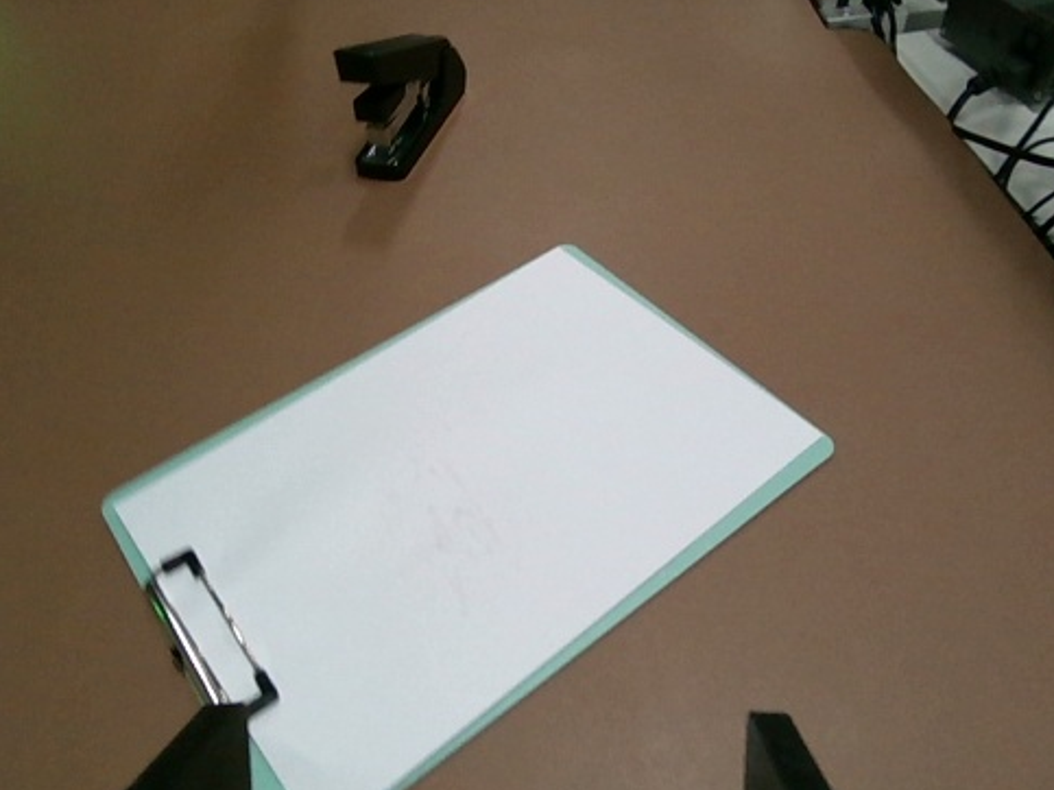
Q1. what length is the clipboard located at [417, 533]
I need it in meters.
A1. 0.308

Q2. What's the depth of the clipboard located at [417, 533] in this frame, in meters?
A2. 0.407

